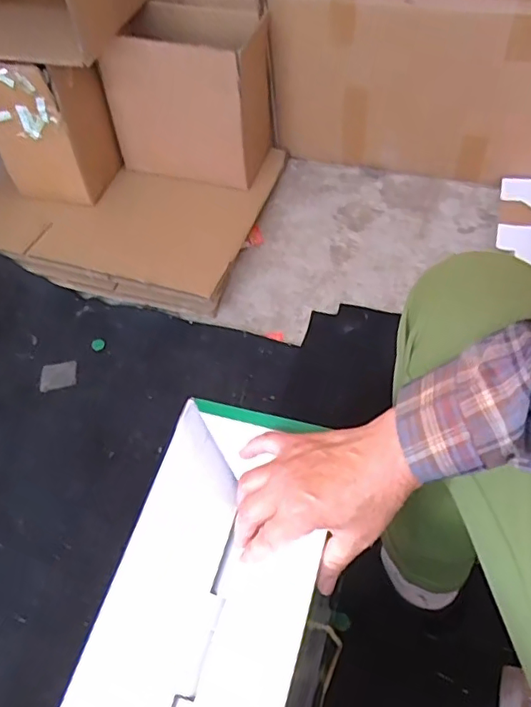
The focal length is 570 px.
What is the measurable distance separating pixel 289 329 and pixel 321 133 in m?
0.438

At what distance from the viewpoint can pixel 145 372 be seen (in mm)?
923

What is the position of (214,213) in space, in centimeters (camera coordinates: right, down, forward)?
(-9.4, -26.1, 106.6)

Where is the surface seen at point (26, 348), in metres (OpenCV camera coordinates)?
(-0.403, -0.009, 0.964)

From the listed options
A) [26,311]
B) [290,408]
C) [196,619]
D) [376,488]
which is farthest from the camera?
[26,311]

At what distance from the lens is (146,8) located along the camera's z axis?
1.011 meters

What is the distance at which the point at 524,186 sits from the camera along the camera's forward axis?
1047mm

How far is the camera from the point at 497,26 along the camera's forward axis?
869 mm

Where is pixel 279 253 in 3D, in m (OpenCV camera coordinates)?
(0.025, -0.181, 1.041)

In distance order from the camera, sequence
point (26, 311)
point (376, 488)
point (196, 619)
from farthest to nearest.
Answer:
point (26, 311) > point (196, 619) > point (376, 488)

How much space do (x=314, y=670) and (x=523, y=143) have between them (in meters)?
0.912

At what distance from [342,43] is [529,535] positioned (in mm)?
843

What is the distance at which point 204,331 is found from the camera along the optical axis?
3.162 feet

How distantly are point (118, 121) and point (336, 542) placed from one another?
35.43 inches

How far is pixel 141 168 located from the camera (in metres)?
1.119

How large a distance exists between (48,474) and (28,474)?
28 mm

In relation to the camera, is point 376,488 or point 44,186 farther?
point 44,186

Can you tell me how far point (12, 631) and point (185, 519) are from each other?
428 mm

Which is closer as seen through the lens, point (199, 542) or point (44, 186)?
point (199, 542)

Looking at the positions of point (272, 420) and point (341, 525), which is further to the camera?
point (272, 420)

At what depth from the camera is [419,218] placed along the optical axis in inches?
42.13

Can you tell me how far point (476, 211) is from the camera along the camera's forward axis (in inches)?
42.02

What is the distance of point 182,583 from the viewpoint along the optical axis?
43.7 centimetres
